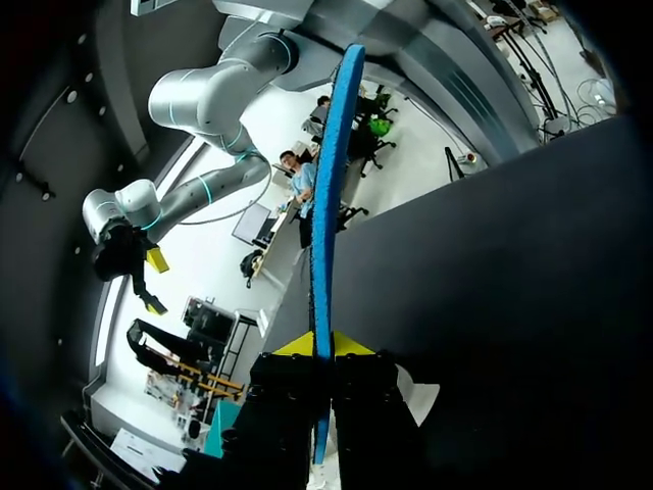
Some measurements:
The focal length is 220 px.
1. Say the depth of the spot at (393, 181). Tell me briefly.
2.18 m, roughly.
2. Would the spot at (382, 210) be more than 4 m from the camera in this shot?
no
3. Please tell me the depth of the spot at (228, 225) as seen from the camera. Tell me briefly.
2.94 m.
4. How far into the scene is the spot at (357, 176), counting from the camera? Answer in a sentence.
The spot at (357, 176) sits about 3.30 m away.
5. How far from the camera would you say the spot at (189, 161) is? Answer in a sentence.
It's 2.71 m away.
6. Which one's nearer, the spot at (428, 130) or the spot at (373, 319)? Answer in a sentence.
That's the spot at (373, 319).
